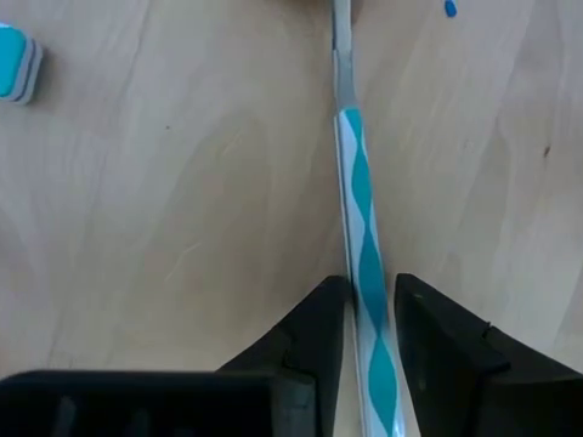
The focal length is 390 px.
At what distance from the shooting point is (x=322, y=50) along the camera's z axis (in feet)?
0.33

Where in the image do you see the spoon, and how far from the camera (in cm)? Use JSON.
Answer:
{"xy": [363, 231], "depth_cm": 10.2}

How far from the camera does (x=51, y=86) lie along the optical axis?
93mm

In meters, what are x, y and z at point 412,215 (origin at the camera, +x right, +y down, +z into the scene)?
(0.034, -0.001, 0.108)

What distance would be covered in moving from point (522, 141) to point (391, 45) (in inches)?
1.90

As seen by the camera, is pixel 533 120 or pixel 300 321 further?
pixel 533 120

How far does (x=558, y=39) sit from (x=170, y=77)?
10.9 cm

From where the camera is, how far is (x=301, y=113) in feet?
0.33

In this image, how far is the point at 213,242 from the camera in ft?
0.33

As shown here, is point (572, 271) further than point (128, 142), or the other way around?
point (572, 271)

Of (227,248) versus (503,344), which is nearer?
(503,344)

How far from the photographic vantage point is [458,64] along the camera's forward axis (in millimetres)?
105

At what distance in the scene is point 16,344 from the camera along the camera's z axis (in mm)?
98

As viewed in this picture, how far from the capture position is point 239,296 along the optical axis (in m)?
0.10

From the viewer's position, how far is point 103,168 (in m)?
0.10

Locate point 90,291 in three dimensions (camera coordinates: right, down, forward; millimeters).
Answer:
(-49, 18, 99)

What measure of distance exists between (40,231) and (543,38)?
0.14 metres

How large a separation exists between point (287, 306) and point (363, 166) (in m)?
0.04
